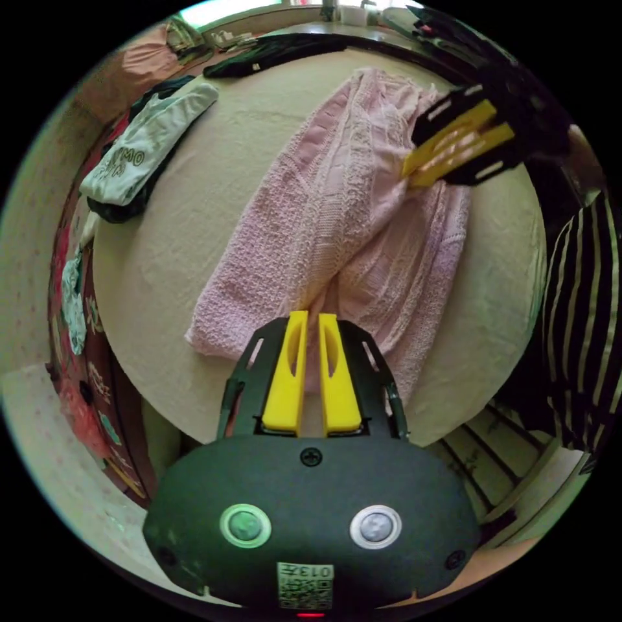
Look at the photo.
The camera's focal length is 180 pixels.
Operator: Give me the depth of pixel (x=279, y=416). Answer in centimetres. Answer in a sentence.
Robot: The range from the camera to pixel (x=279, y=416) is 6.2 cm.
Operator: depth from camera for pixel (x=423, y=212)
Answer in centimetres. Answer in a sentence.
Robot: The distance between the lens and pixel (x=423, y=212) is 14.5 cm.
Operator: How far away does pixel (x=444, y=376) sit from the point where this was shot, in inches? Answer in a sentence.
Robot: From the viewpoint of this photo, pixel (x=444, y=376) is 7.0 in away.
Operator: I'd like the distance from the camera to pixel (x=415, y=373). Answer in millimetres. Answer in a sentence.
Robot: Pixel (x=415, y=373) is at a depth of 164 mm.
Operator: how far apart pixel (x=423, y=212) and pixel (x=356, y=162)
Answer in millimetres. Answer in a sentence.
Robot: The vector from pixel (x=423, y=212) to pixel (x=356, y=162) has a length of 81 mm.
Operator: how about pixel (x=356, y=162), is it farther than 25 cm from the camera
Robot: Nope
